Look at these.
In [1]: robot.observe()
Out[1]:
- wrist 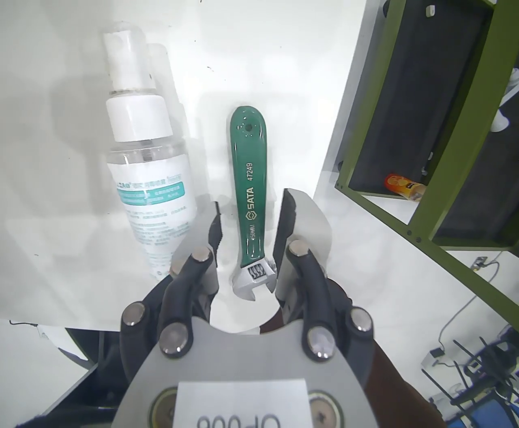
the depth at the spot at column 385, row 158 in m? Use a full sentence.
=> From where the picture was taken, the spot at column 385, row 158 is about 0.664 metres away.
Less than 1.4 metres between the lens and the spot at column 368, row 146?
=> yes
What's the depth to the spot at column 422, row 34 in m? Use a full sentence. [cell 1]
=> The estimated depth of the spot at column 422, row 34 from the camera is 0.492 metres.
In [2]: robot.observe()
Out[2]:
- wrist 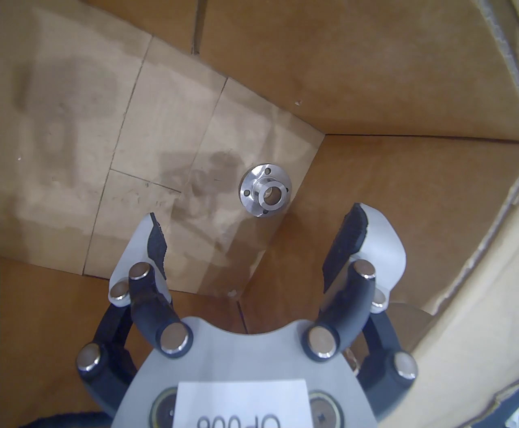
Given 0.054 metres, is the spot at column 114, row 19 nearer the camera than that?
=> no
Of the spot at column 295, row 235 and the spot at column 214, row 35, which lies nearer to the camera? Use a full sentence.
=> Of the spot at column 295, row 235 and the spot at column 214, row 35, nearest the camera position is the spot at column 214, row 35.
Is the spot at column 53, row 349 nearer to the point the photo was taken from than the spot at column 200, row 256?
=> yes
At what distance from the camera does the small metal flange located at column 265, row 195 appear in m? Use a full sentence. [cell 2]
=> The camera is separated from the small metal flange located at column 265, row 195 by 0.201 metres.
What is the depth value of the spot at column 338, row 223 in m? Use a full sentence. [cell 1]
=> Relative to the camera, the spot at column 338, row 223 sits at a depth of 0.919 metres.
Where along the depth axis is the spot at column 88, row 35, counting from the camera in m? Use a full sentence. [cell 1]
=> Measured from the camera, the spot at column 88, row 35 is 0.092 metres away.
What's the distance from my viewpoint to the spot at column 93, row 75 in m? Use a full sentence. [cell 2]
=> Seen from the camera, the spot at column 93, row 75 lies at a depth of 0.136 metres.
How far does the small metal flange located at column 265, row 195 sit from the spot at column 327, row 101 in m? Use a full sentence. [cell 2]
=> Going straight from the spot at column 327, row 101 to the small metal flange located at column 265, row 195 covers 0.103 metres.
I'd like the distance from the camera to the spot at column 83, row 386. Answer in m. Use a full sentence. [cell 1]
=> Relative to the camera, the spot at column 83, row 386 sits at a depth of 0.496 metres.
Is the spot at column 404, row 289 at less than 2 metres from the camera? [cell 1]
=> yes
